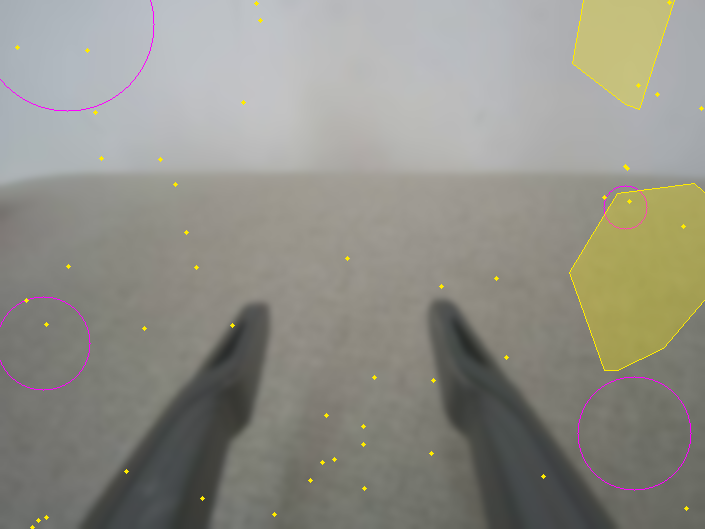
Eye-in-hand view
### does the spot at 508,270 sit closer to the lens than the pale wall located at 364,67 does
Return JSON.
{"result": true}

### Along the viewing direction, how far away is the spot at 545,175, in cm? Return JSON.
{"result_cm": 26.4}

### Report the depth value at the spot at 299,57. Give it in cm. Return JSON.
{"result_cm": 44.2}

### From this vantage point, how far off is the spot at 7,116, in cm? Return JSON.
{"result_cm": 64.8}

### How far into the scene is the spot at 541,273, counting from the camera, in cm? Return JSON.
{"result_cm": 16.8}

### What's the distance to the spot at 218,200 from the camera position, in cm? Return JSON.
{"result_cm": 29.8}

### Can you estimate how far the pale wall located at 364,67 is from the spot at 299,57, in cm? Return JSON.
{"result_cm": 7.2}

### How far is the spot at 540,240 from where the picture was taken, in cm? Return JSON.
{"result_cm": 18.9}

